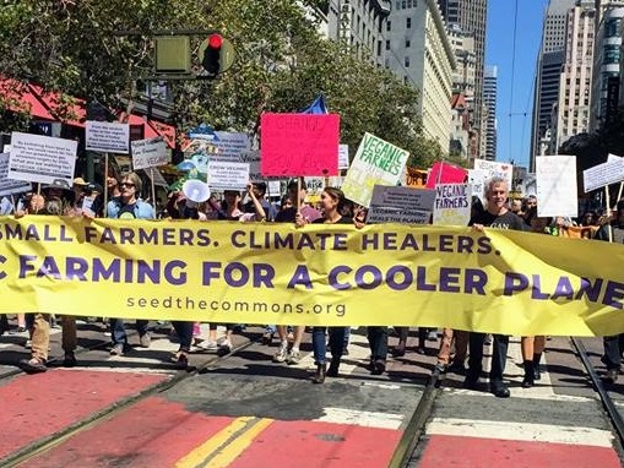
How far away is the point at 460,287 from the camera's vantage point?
7.65m

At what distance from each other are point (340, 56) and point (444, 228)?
108ft

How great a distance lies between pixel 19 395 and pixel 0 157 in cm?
365

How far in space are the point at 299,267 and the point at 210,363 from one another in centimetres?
149

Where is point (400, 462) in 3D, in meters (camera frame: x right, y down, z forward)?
(0.54, 1.40, 5.40)

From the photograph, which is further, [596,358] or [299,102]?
[299,102]

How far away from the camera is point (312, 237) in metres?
7.86

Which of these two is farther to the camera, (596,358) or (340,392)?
(596,358)

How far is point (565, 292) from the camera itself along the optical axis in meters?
7.48

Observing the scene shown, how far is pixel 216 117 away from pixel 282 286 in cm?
1937

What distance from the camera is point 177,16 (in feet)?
66.3

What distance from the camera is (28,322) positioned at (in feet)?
28.4

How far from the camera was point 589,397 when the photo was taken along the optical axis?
7.58m

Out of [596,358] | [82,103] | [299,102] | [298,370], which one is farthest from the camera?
[299,102]

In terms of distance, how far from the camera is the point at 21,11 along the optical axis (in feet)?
51.4

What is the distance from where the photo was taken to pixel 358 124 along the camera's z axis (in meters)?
39.2

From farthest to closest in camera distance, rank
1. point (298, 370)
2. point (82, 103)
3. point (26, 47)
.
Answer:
point (82, 103), point (26, 47), point (298, 370)

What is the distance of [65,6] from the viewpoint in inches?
676

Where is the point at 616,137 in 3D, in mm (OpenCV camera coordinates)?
(17553, -5557, 50447)

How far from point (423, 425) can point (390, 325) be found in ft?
5.10

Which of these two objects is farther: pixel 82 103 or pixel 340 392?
pixel 82 103

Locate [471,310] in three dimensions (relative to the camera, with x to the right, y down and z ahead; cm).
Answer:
(138, 66, 760)

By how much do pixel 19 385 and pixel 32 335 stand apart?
2.42ft
